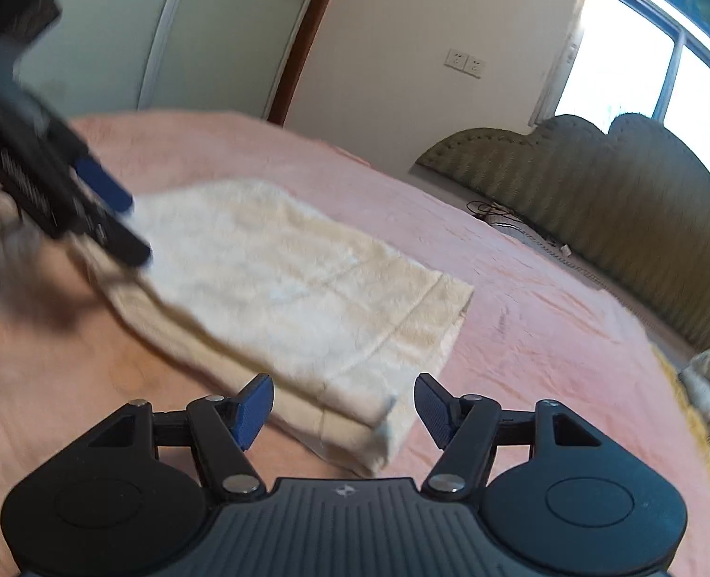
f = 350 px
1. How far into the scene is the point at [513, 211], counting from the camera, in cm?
approximately 138.0 cm
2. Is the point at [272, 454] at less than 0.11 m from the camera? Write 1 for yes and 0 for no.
0
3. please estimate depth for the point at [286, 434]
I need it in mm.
approximately 175 mm
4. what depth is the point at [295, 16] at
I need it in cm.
approximately 128.1 cm
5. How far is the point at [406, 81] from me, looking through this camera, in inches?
approximately 54.1 in
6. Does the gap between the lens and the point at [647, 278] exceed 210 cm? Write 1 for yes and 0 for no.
0
